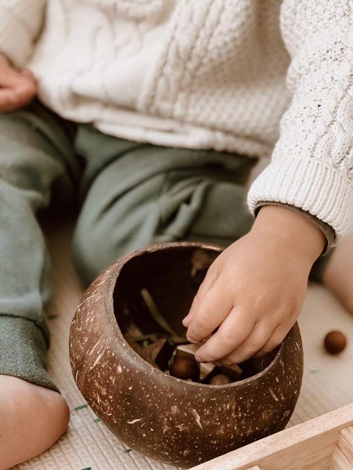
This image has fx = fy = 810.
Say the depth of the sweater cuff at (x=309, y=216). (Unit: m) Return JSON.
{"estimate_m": 0.494}

